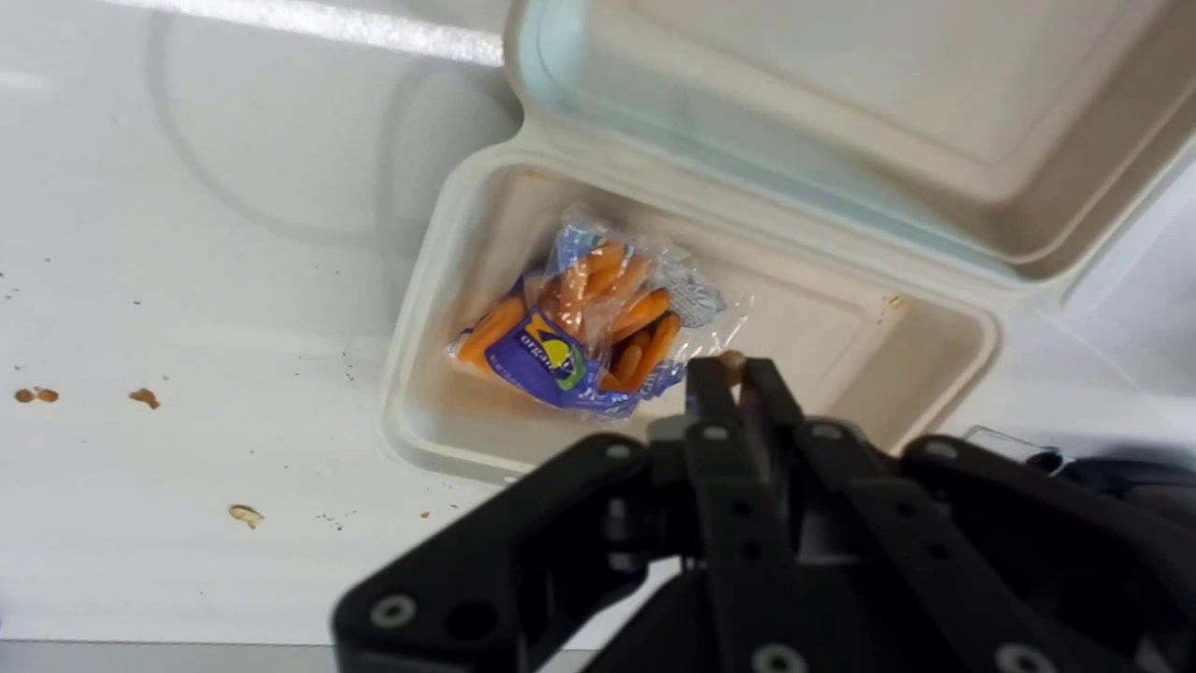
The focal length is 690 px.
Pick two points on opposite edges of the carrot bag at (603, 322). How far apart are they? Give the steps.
True size ≈ 8.5 cm
Edges: (548, 404), (662, 238)
Apparent size = sqrt((662 - 548)^2 + (404 - 238)^2) = 201 px
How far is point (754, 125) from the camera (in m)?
0.254
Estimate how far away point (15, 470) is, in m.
0.345
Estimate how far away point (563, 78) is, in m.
0.219
